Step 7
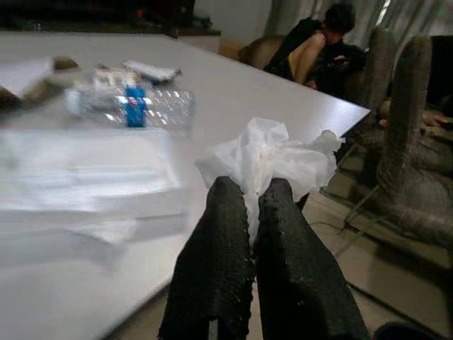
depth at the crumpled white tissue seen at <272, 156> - 0.099 m
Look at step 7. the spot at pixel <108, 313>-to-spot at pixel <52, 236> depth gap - 0.036 m
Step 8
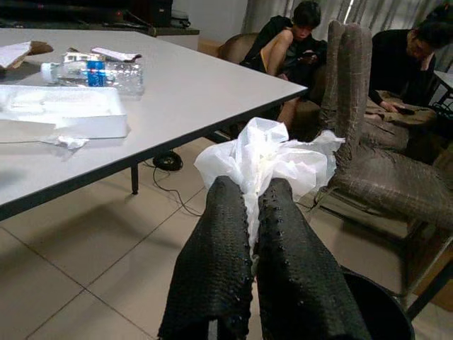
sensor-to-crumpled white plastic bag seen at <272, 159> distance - 0.097 m
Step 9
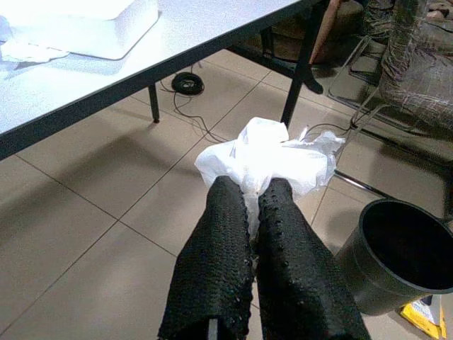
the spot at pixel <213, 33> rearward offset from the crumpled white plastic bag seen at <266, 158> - 0.199 m
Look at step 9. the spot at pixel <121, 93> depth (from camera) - 0.223 m
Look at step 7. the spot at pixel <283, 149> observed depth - 0.103 m
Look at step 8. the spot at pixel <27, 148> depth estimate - 0.310 m
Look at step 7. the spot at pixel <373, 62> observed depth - 1.267 m
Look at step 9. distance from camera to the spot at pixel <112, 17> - 0.213 m
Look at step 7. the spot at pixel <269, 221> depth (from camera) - 0.071 m
